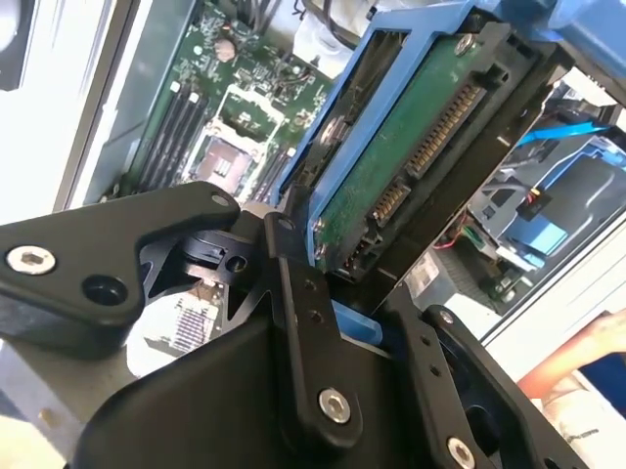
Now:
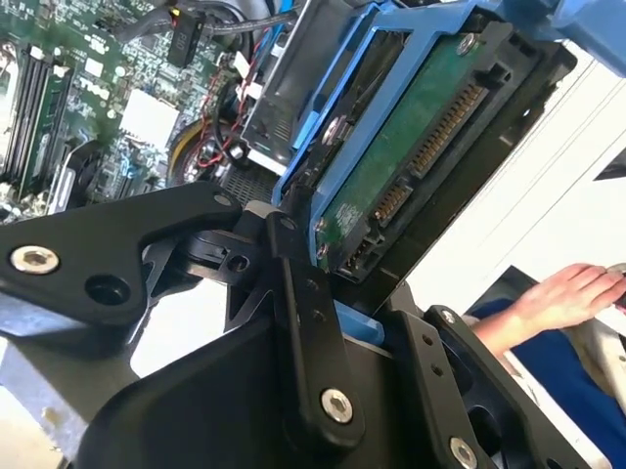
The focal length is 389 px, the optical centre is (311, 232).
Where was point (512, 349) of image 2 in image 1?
[580, 368]
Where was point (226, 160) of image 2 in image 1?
hidden
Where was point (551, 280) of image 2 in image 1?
[623, 314]
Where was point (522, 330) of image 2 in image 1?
[592, 352]
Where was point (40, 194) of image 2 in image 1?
hidden
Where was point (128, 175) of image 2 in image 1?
hidden
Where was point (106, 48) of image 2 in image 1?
hidden
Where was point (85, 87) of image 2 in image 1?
hidden
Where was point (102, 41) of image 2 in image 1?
hidden
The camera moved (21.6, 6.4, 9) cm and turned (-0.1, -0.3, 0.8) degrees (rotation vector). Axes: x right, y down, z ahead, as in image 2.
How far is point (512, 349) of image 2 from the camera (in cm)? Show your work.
In image 1: (580, 368)
Lens distortion: small
Without the rotation = (580, 368) rotated by (0.1, 0.3, -0.8) degrees = (585, 364)
Shift in x = 585 - 512 = 73 px
Pixels from centre = 585 - 311 = 274 px
Depth = (focal length * move right - pixels from centre * move ahead) / shift = (389 * 21.6 - 274 * 9) / 73 = (8402.4 - 2466) / 73 = 5936.4 / 73 = 81.3 cm
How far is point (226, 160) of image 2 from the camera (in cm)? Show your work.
In image 1: hidden, so can't triangulate
Estimated depth ≈ 34.6 cm
